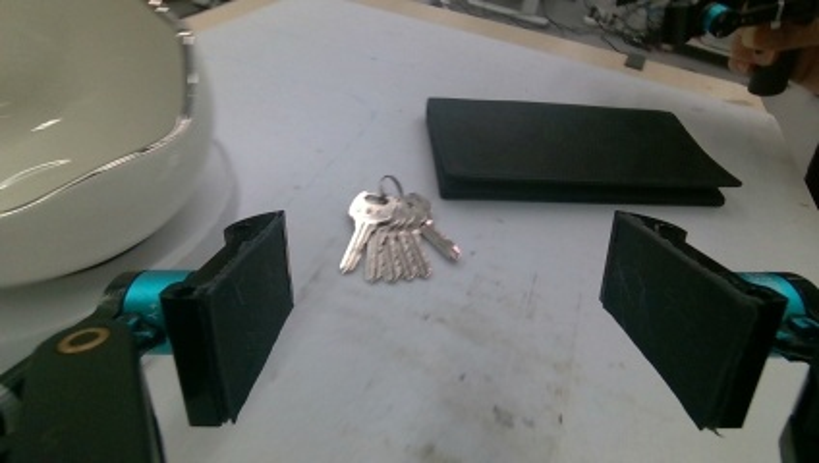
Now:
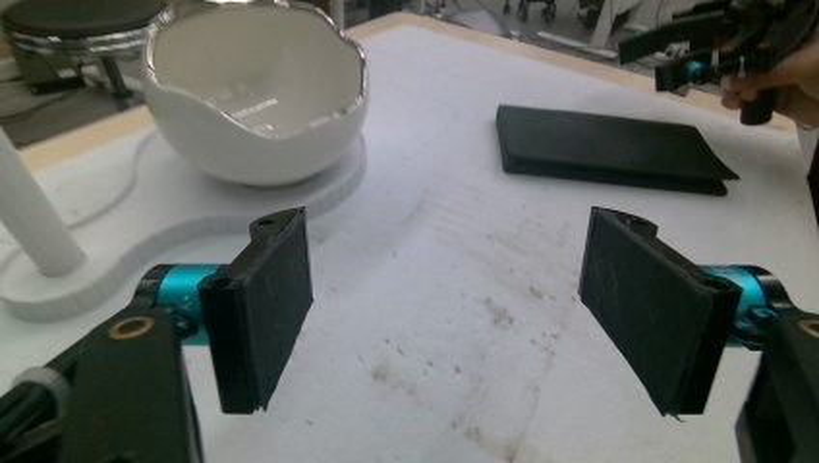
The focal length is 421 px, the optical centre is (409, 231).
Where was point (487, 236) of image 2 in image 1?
[421, 314]
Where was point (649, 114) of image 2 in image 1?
[613, 99]
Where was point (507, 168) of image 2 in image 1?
[444, 193]
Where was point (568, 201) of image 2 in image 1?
[532, 235]
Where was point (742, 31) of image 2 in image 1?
out of view
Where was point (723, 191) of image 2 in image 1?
[720, 201]
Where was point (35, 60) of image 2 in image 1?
out of view
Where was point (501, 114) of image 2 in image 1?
[432, 111]
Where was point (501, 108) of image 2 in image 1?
[431, 103]
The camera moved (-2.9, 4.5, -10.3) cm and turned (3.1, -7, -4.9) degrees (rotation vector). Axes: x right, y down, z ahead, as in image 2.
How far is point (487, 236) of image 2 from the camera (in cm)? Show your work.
Same point in image 1: (421, 314)
Lens distortion: small
Without the rotation = (421, 314) rotated by (-3.1, 7, 4.9) degrees = (465, 342)
Shift in y = 342 - 236 = 106 px
Pixels from centre = 342 - 231 = 111 px
Depth = (focal length * move down - pixels from centre * move ahead) / shift = (421 * 4.5 - 111 * (-10.3)) / 106 = (1894.5 - (-1143.3)) / 106 = 3037.8 / 106 = 28.7 cm
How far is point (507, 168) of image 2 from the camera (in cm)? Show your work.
Same point in image 1: (444, 193)
Lens distortion: small
Without the rotation = (444, 193) rotated by (-3.1, 7, 4.9) degrees = (499, 221)
Shift in y = 221 - 168 = 53 px
Pixels from centre = 221 - 231 = -10 px
Depth = (focal length * move down - pixels from centre * move ahead) / shift = (421 * 4.5 - (-10) * (-10.3)) / 53 = (1894.5 - 103) / 53 = 1791.5 / 53 = 33.8 cm
